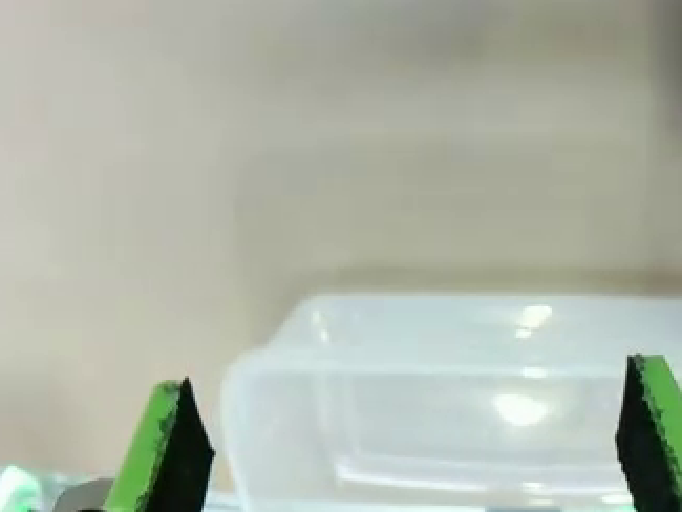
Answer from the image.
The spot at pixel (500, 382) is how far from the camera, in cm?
47.9 centimeters
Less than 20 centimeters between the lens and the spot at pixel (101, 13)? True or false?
False
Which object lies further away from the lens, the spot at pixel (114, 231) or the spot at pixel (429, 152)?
The spot at pixel (114, 231)
